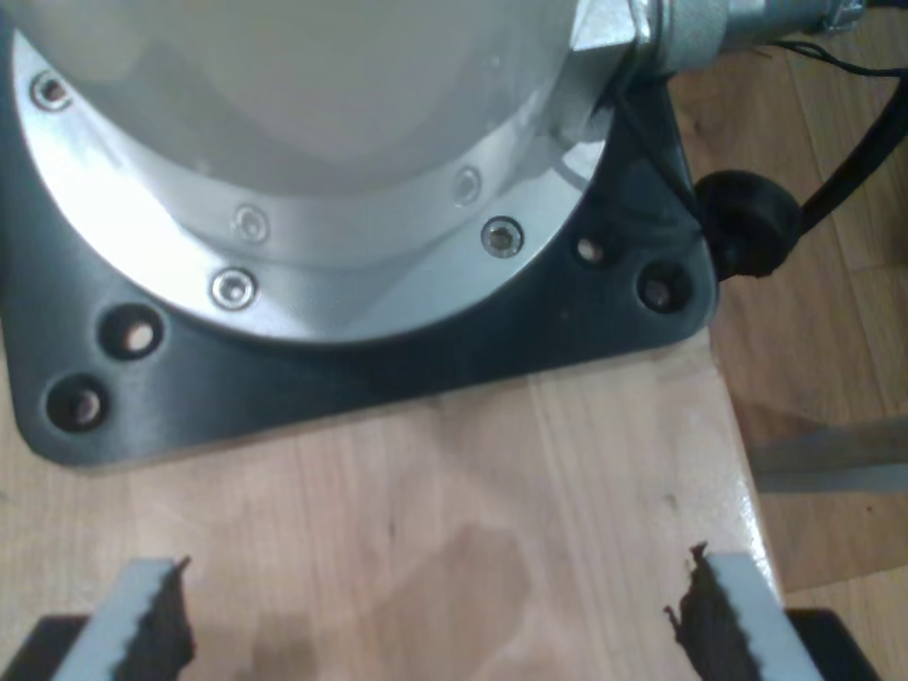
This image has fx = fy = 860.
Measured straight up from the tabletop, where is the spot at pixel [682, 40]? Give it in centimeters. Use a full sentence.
Measured up from the tabletop, the spot at pixel [682, 40] is at 3.4cm.
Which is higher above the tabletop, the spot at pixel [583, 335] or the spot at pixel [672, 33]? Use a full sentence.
The one that's higher is the spot at pixel [672, 33].
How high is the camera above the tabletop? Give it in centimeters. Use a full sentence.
The lens's height over the tabletop is 18.1cm.
